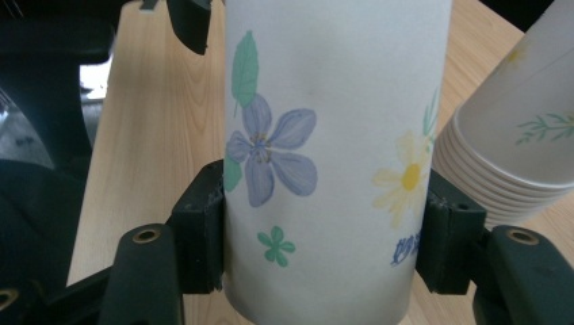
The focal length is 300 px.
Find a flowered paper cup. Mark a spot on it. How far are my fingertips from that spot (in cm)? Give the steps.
Where the fingertips would meet: pixel (309, 179), depth ≈ 11.2 cm
Flowered paper cup: pixel (335, 155), depth ≈ 5.8 cm
Forward = object depth - fingertip depth = 5.8 - 11.2 = -5.4 cm
Right of the fingertips ≈ 0.1 cm
Down from the fingertips ≈ -0.8 cm
Distance = √(forward² + right² + down²) = √((-5.4)² + 0.1² + (-0.8)²) = 5.5 cm
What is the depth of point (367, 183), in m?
0.061
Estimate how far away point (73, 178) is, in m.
0.323
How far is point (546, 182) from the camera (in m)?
0.146
